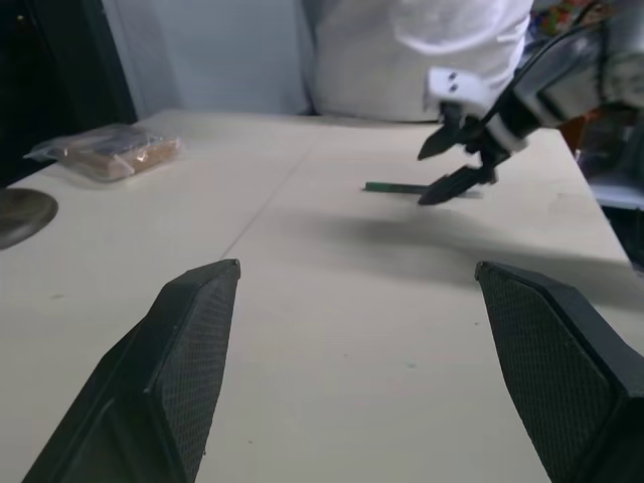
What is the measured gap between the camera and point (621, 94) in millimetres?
296

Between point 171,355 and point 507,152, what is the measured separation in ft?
1.258

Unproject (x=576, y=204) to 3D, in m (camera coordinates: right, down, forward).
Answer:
(0.304, -0.047, 0.474)

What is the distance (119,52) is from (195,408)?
110.2 centimetres

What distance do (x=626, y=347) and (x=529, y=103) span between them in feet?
1.066

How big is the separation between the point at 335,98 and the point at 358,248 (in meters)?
0.459

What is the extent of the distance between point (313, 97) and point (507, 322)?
30.68 inches

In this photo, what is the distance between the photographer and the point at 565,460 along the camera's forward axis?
6.7 centimetres

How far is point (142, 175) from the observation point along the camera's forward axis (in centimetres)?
57.5

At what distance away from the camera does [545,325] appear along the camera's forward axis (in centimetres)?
7.3

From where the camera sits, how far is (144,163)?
576 millimetres

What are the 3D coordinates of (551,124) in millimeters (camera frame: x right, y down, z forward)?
(197, -102, 339)

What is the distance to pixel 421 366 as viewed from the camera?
0.285m

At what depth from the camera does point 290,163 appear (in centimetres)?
59.8

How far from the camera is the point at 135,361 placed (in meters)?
0.062

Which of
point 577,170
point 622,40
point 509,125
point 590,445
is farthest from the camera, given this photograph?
point 577,170

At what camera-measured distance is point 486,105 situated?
36.6 cm

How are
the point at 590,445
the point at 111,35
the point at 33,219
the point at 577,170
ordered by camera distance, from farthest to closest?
1. the point at 111,35
2. the point at 577,170
3. the point at 33,219
4. the point at 590,445

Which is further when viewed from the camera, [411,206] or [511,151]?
[411,206]

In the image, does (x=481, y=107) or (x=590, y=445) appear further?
(x=481, y=107)

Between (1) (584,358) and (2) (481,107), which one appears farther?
(2) (481,107)

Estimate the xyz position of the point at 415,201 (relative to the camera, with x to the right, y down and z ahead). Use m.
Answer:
(0.111, -0.050, 0.480)

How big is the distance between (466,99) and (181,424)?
0.377 m
